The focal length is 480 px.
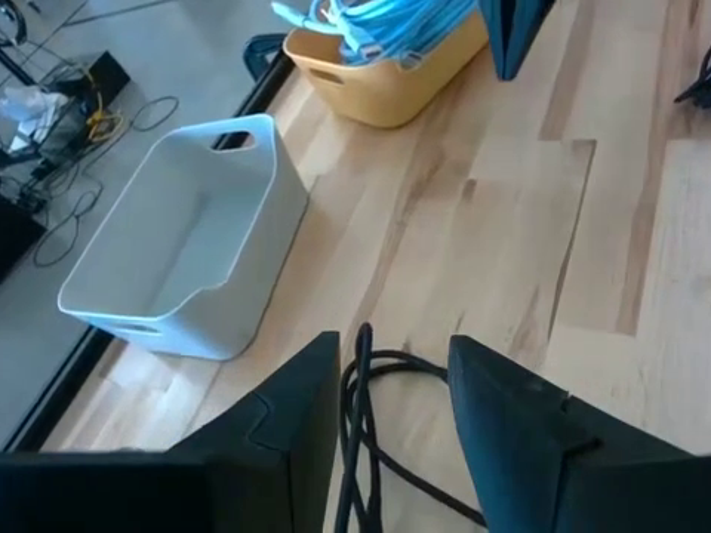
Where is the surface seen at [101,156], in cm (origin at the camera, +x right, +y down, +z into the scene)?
(-134.3, -58.3, 251.3)

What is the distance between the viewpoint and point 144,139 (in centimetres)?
243.4

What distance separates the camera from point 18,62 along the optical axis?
2990 millimetres

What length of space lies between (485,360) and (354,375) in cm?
23.6

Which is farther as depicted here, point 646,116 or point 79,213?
point 79,213

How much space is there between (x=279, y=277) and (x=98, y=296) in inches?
5.67

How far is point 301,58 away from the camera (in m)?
0.421

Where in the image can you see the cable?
[362, 388]

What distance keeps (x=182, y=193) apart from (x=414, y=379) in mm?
293

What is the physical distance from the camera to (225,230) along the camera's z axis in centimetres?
45.3

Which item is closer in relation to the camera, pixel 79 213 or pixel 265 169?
pixel 265 169

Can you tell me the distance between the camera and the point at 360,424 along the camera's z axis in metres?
0.288

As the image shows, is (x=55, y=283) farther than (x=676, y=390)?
Yes

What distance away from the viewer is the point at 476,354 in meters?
0.093

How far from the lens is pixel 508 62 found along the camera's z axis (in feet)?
1.044

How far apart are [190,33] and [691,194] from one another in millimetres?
3297

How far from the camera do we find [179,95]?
2.562 meters

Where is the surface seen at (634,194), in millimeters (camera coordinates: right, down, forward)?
(183, -47, 314)
